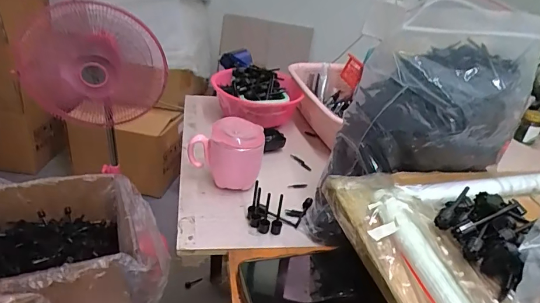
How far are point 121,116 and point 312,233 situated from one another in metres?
0.730

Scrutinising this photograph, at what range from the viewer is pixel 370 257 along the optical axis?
332mm

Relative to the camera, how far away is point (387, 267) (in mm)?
316

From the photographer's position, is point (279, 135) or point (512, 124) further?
point (279, 135)

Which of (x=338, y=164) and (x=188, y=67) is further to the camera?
(x=188, y=67)

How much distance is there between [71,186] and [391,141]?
873 mm

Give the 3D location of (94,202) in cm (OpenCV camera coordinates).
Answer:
(-47.0, 13.7, 105.5)

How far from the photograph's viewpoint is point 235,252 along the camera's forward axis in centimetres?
50.3

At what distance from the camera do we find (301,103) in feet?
2.534

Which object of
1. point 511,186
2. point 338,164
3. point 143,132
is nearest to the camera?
point 511,186

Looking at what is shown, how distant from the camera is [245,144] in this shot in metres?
0.564

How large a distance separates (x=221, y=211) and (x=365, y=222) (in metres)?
0.266

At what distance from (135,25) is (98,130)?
794 millimetres

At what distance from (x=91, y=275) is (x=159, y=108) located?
937mm

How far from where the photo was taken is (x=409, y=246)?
32.0 centimetres

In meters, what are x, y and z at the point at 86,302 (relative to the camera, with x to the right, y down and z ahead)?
(-0.371, 0.305, 0.796)

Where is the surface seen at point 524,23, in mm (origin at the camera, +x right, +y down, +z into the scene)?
(270, -136, 418)

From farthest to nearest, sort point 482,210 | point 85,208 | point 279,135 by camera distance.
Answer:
point 85,208 > point 279,135 > point 482,210

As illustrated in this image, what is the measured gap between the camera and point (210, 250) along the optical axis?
50.4 centimetres

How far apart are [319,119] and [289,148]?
4.52 inches

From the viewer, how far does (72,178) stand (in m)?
1.008

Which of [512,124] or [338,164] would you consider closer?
[512,124]

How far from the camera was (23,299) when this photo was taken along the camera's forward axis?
2.246 ft
